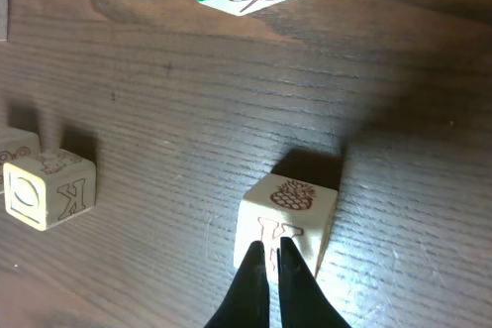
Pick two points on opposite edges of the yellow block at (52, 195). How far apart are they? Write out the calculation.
Physical size ~ 3.9 cm
Opposite edges: (41, 153), (60, 223)
Apparent size = sqrt((60 - 41)**2 + (223 - 153)**2) = 73 px
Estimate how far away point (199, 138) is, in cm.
14.9
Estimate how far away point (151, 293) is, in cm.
18.5
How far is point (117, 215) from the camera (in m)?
0.181
